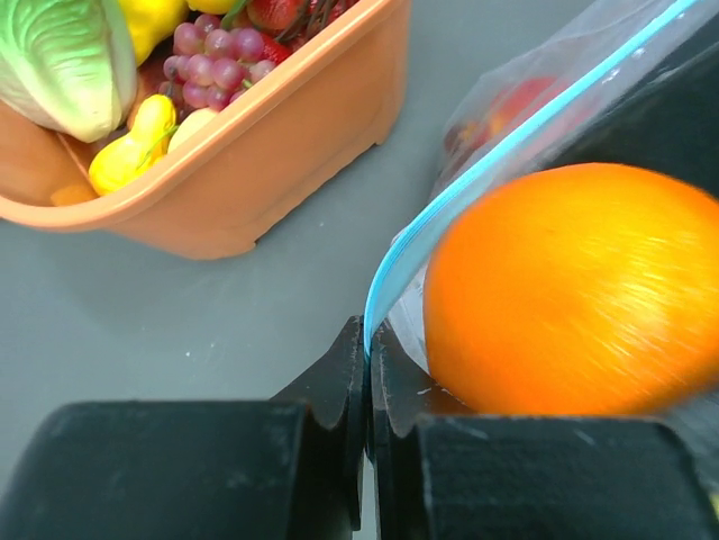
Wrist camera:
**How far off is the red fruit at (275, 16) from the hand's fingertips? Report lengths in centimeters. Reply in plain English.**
The gap from the gripper tips to the red fruit at (275, 16) is around 24.6 cm.

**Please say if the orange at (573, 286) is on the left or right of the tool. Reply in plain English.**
To center on the orange at (573, 286), the arm must translate right.

